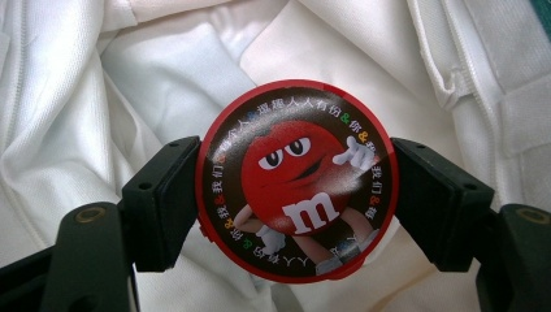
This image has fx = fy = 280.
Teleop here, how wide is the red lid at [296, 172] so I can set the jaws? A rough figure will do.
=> From the image, the width of the red lid at [296, 172] is estimated at 60mm.
